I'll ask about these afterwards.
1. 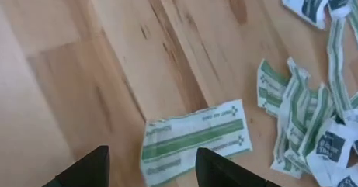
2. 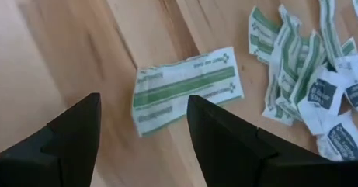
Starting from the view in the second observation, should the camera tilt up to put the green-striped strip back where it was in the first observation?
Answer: Yes.
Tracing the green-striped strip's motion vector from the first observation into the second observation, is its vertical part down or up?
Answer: Up.
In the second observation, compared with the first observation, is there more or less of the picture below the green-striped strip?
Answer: More.
